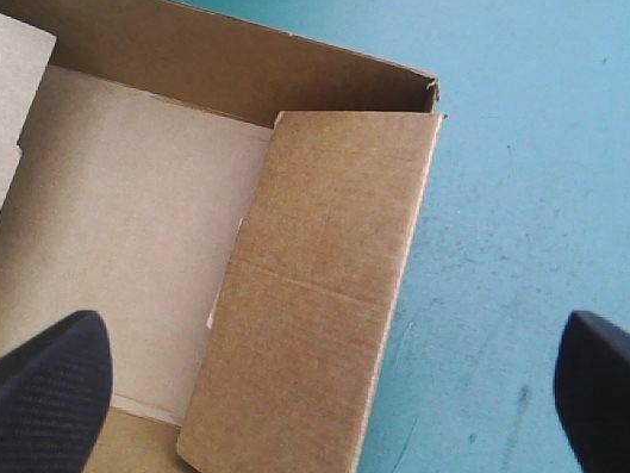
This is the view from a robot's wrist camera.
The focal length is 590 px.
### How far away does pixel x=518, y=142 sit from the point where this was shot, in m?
Around 0.365 metres.

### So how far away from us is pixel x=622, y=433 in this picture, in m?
Maybe 0.100 metres.

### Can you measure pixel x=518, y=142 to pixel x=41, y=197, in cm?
I get 29.4 centimetres.

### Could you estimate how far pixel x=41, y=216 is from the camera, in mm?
Its depth is about 356 millimetres.

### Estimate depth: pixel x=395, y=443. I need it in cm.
It's 33.3 centimetres away.

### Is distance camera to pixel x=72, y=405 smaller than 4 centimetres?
nope

